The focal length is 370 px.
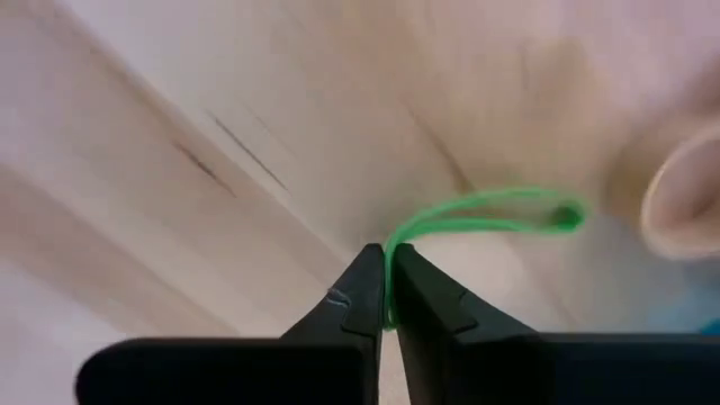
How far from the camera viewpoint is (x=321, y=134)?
0.105 metres

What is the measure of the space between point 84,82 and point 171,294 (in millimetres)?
68

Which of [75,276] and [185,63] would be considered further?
[75,276]

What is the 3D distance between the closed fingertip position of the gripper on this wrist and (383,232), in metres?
0.012

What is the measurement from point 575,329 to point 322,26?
137 millimetres

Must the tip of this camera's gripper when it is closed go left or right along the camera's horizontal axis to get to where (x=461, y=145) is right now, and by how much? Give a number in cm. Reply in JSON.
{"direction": "right", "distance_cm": 2.0}

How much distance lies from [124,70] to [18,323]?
0.318ft

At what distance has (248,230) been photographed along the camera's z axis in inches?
4.52

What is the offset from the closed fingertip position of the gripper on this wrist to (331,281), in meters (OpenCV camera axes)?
(-0.020, 0.009, 0.014)

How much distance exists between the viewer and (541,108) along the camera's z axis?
105 millimetres

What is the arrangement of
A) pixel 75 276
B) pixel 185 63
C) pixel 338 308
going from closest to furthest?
1. pixel 338 308
2. pixel 185 63
3. pixel 75 276

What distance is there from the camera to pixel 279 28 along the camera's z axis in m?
0.094

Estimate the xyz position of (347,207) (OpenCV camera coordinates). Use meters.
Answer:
(-0.004, 0.002, 0.114)

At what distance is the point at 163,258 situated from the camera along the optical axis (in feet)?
0.384

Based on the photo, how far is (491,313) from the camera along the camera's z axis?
0.066 m

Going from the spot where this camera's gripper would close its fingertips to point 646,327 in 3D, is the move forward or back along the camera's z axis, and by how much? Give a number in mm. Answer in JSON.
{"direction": "forward", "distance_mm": 29}

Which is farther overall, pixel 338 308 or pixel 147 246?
pixel 147 246

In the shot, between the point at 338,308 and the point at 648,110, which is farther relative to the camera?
the point at 648,110

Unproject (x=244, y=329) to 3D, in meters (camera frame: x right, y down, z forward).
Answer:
(-0.041, 0.045, 0.129)

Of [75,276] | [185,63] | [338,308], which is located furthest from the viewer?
[75,276]

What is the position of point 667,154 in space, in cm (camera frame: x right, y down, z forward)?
(9.1, -1.4, 10.8)

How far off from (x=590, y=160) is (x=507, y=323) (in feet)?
0.245

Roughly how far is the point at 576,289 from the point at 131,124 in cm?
15.3

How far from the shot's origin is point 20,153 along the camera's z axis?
0.102 meters

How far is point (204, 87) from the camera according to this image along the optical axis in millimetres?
98

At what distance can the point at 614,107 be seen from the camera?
0.106 meters

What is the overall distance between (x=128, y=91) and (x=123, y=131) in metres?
0.011
